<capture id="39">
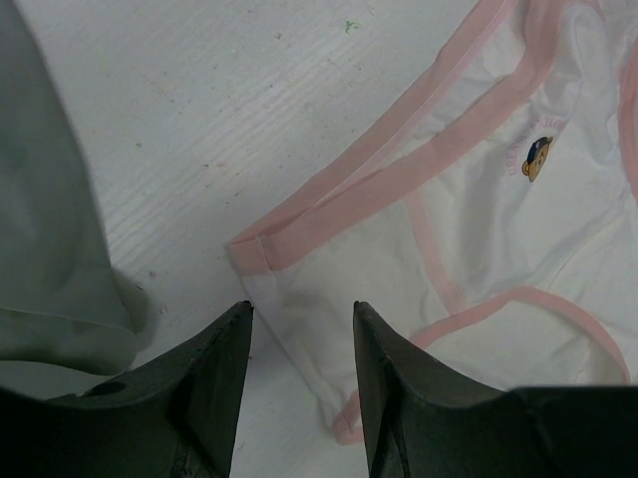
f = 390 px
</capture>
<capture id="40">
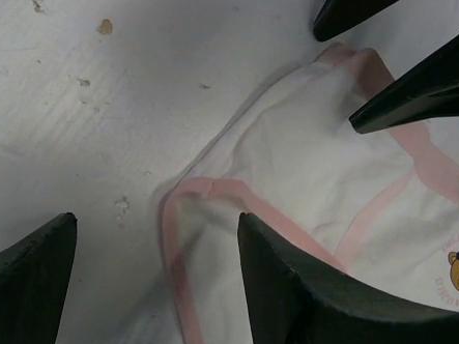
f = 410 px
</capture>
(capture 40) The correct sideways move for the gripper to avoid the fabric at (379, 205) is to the left.
